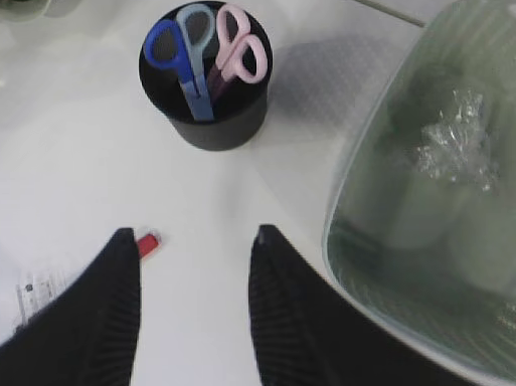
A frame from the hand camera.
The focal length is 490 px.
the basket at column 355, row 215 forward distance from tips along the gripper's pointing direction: 21 cm
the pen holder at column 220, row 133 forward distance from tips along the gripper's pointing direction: 19 cm
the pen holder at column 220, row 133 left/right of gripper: right
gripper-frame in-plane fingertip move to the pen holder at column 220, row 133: 2 cm to the right, 6 cm down
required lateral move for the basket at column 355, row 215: right
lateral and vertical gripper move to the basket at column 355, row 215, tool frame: 13 cm to the right, 13 cm down
